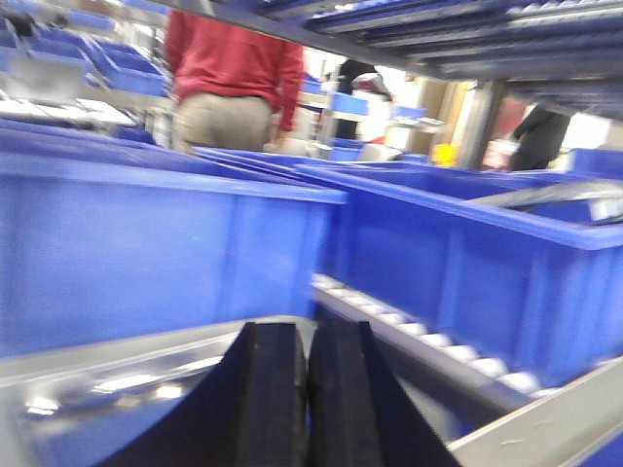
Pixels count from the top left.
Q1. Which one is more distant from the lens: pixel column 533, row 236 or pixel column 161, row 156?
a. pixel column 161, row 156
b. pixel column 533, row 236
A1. a

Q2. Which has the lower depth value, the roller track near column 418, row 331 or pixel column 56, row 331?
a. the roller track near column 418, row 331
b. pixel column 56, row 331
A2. b

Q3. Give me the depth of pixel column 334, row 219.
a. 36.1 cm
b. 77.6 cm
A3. b

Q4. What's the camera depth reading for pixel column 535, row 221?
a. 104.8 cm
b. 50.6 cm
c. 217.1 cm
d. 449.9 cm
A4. b

